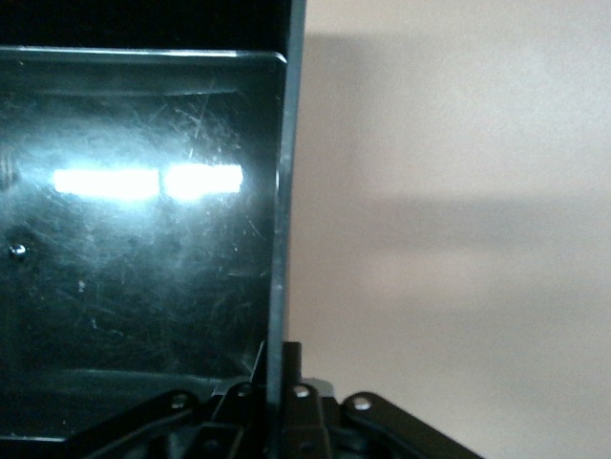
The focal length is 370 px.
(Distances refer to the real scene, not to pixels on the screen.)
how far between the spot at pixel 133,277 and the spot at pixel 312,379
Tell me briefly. That's roughly 11.9 centimeters.
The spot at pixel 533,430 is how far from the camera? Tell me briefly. Estimated at 23.6 centimeters.
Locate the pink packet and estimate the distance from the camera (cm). I can't find the pink packet in this picture.
